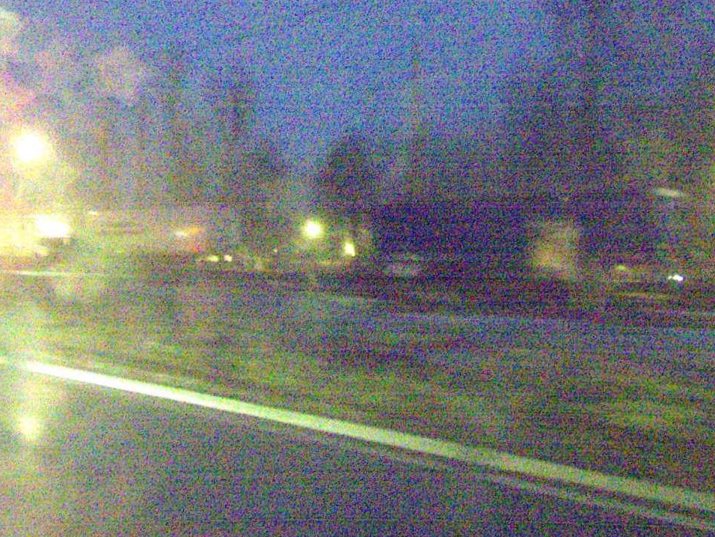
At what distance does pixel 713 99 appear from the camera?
115 ft

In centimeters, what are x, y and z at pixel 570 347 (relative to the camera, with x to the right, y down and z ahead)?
(230, 83, 818)

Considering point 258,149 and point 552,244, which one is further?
point 258,149

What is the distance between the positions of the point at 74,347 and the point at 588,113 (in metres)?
36.3

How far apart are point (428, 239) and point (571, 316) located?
81.1 ft

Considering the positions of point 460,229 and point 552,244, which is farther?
point 460,229

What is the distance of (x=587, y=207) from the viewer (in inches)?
1186

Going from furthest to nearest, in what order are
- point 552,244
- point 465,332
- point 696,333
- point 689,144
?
point 689,144 → point 552,244 → point 465,332 → point 696,333

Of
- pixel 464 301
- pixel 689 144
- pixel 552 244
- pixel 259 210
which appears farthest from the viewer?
pixel 259 210

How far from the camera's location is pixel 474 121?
51864mm

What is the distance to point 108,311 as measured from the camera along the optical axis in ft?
38.3

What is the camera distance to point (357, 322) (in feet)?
34.2

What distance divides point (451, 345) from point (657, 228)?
22654 mm

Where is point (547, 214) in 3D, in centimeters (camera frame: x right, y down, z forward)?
(795, -219, 3118)

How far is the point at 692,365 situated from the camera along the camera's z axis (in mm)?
7082

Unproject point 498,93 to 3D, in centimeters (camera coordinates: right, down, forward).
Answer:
(843, -1013, 4438)

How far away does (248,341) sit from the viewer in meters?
8.92

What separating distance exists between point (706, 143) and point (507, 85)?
13.4 meters

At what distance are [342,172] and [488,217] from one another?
22.8 m

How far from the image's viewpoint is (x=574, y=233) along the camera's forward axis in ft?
94.6

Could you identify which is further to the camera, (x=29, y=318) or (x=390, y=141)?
(x=390, y=141)

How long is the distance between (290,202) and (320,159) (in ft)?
12.9

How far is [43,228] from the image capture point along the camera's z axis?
5747 centimetres
